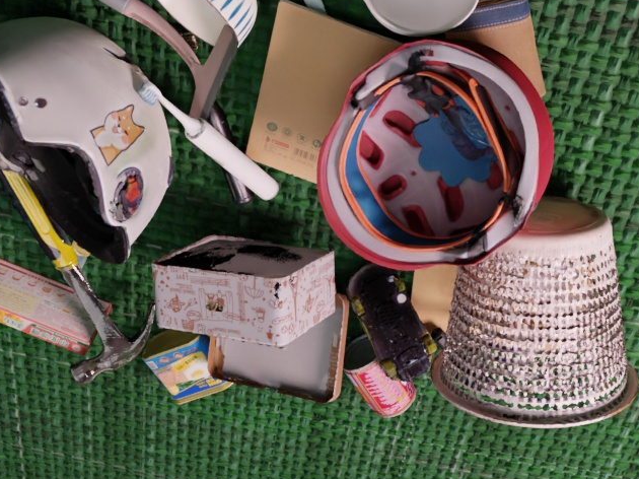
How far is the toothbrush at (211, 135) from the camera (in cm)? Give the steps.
Edges: (139, 78), (276, 195)
True span across the line of sight: about 19.0 cm
Apparent span = sqrt((276 - 139)^2 + (195 - 78)^2) = 180 px
Focal length: about 930 px
Depth = focal length * true span / apparent span = 930 * 19.0 / 180 = 98.2 cm
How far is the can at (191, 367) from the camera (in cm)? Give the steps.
Edges: (164, 330), (200, 398)
True span across the line of sight: about 10.0 cm
Apparent span = sqrt((200 - 164)^2 + (398 - 330)^2) = 77 px
Depth = focal length * true span / apparent span = 930 * 10.0 / 77 = 120.8 cm
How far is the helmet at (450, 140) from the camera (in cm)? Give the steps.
Edges: (319, 153), (553, 153)
True span across the line of sight: about 22.8 cm
Apparent span = 553 - 319 = 234 px
Depth = focal length * true span / apparent span = 930 * 22.8 / 234 = 90.6 cm
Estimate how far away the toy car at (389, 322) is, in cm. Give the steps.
Edges: (354, 274), (427, 370)
True span across the line of sight: about 14.6 cm
Apparent span = sqrt((427 - 354)^2 + (370 - 274)^2) = 121 px
Depth = focal length * true span / apparent span = 930 * 14.6 / 121 = 112.2 cm
